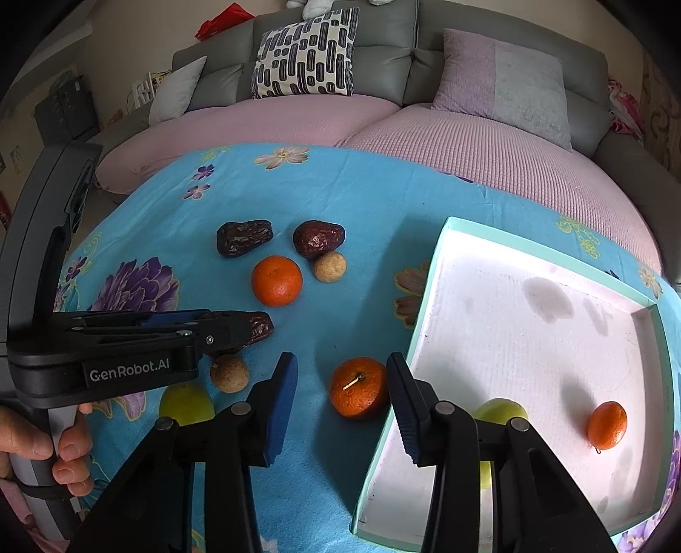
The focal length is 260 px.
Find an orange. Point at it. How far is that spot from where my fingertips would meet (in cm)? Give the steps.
Where the fingertips would meet: at (341, 364), depth ≈ 12.9 cm
Orange: at (275, 277), depth ≈ 17.6 cm
Ahead = object depth - fingertip depth = 17.6 - 12.9 = 4.7 cm
Right of the fingertips ≈ -4.5 cm
Down from the fingertips ≈ -4.7 cm
Straight-line distance = sqrt(ahead^2 + right^2 + down^2) = sqrt(4.7^2 + (-4.5)^2 + (-4.7)^2) = 8.0 cm
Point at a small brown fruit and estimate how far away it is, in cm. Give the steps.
Pixel: (330, 267)
Edge pixels: (317, 278), (343, 257)
Size in pixels = sqrt((343 - 317)^2 + (278 - 257)^2) = 33 px
Actual size ≈ 2.6 cm
Depth = focal length * actual size / size in pixels = 260 * 2.6 / 33 = 20.5 cm
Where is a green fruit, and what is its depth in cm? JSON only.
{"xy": [185, 402], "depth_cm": 12.2}
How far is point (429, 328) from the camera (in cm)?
16.8
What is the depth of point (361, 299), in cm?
19.0
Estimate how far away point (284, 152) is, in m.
0.354
